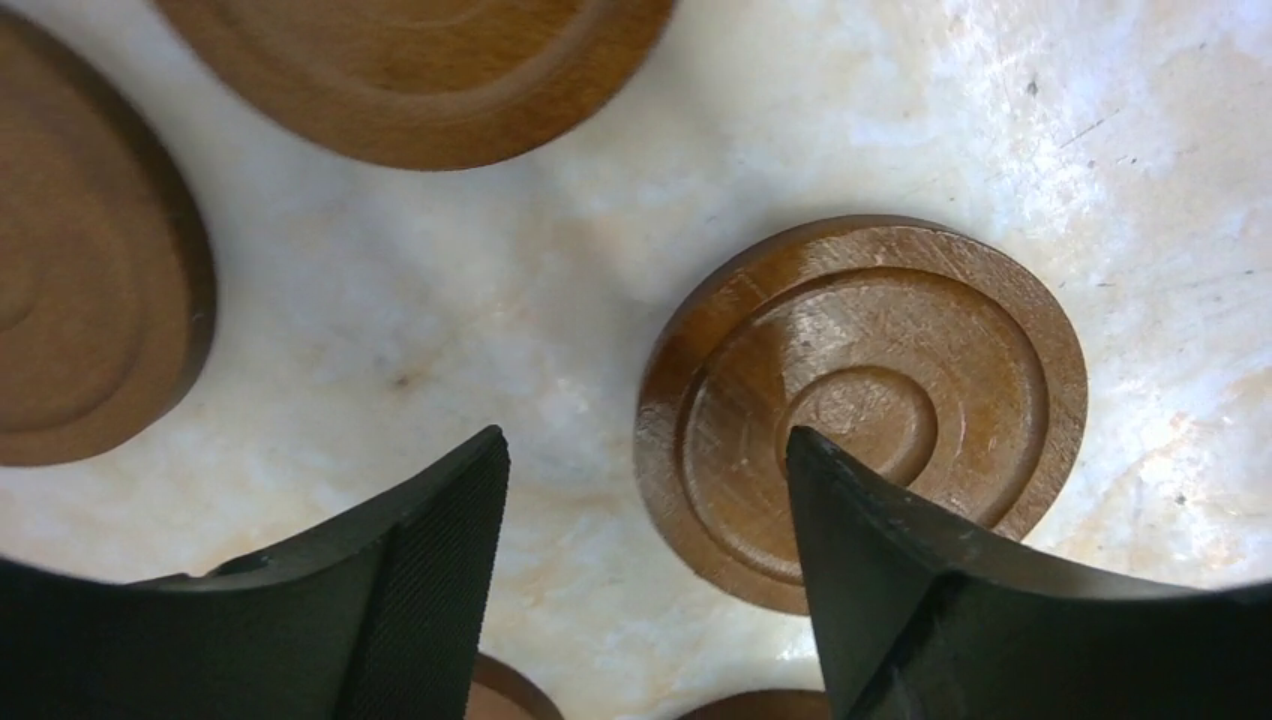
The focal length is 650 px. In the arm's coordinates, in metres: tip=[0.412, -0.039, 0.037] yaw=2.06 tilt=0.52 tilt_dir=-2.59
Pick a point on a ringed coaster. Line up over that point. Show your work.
Ringed coaster: pixel (885, 389)
Going straight down, the gripper lands at: (648, 423)
Offset right in the image ≈ 0.058 m
Offset up in the image ≈ 0.009 m
Image right, in the arm's axes = (cos(yaw), sin(yaw)) = (cos(2.06), sin(2.06)) = (-0.470, 0.883)
Image up, in the arm's axes = (-sin(yaw), cos(yaw)) = (-0.883, -0.470)
Move = offset right × image right + offset up × image up = 0.058 × (-0.470, 0.883) + 0.009 × (-0.883, -0.470) = (-0.035, 0.047) m
New position = tip + move = (0.412, -0.039) + (-0.035, 0.047) = (0.377, 0.008) m
Length of the move = √((-0.035)² + 0.047²) = 0.059 m
Lined up already (within 0.02 m)? 0.059 ≥ 0.02, so no
